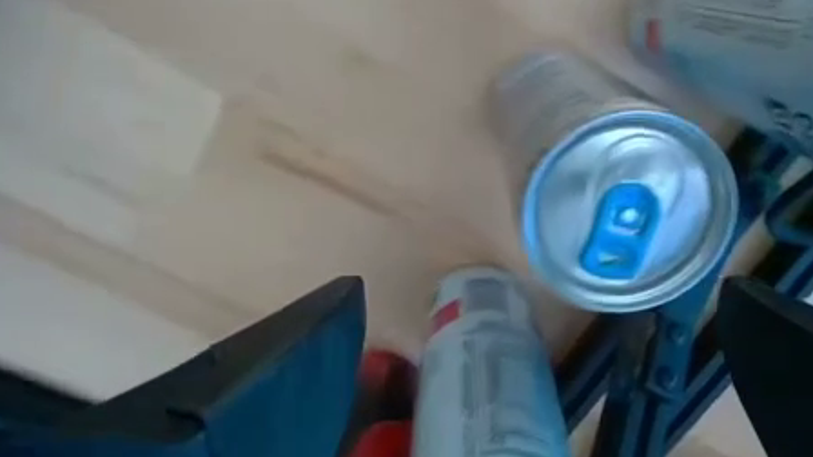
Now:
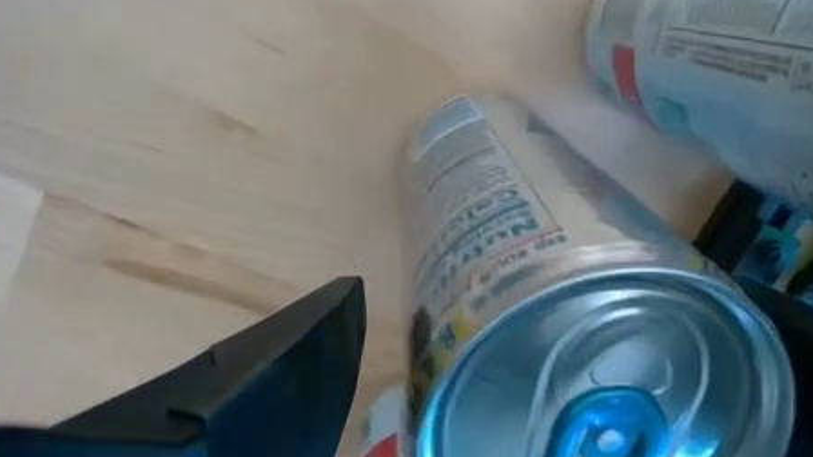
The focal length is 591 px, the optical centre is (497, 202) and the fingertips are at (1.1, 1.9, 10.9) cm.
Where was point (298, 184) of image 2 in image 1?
[411, 110]
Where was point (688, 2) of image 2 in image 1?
out of view
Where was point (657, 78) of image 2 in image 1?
[671, 38]
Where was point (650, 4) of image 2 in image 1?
out of view
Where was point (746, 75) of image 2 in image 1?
[719, 33]
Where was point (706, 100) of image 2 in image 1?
[698, 50]
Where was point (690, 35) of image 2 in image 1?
[692, 9]
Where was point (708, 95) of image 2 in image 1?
[699, 47]
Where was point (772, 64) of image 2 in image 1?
[738, 25]
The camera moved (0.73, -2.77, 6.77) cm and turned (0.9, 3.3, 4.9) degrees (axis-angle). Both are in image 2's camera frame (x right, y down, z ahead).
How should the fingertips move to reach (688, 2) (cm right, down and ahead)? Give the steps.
Match in image 1: out of view, so can't triangulate
Estimated depth: about 12.9 cm
Right of the camera = (x - centre x) * depth / focal length = (688 - 497) * 12.9 / 591 = 4.2 cm
Down from the camera = (y - centre y) * depth / focal length = (2 - 202) * 12.9 / 591 = -4.4 cm
Offset = (right, down, depth) - fingertips = (4.2, -4.4, 12.9) - (1.1, 1.9, 10.9) = (3.1, -6.3, 2.0) cm
Would the fingertips close on that exact spot? no
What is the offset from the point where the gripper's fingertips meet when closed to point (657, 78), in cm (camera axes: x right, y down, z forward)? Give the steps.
Match in image 1: (671, 38)
Lens distortion: small
Without the rotation = (671, 38) rotated by (-0.9, -3.3, -4.9) degrees = (620, 38)
Shift in y = 38 - 78 = -40 px
Pixels from centre = 38 - 202 = -164 px
Depth = (focal length * move down - pixels from centre * move ahead) / shift = (591 * (-2.77) - (-164) * 6.77) / (-40) = (-1637.07 - (-1110.28)) / (-40) = -526.79 / (-40) = 13.2 cm
Right of the camera = (x - centre x) * depth / focal length = (657 - 497) * 13.2 / 591 = 3.6 cm
Down from the camera = (y - centre y) * depth / focal length = (78 - 202) * 13.2 / 591 = -2.8 cm
Offset = (right, down, depth) - fingertips = (3.6, -2.8, 13.2) - (1.1, 1.9, 10.9) = (2.5, -4.7, 2.3) cm
Would the fingertips close on that exact spot? no
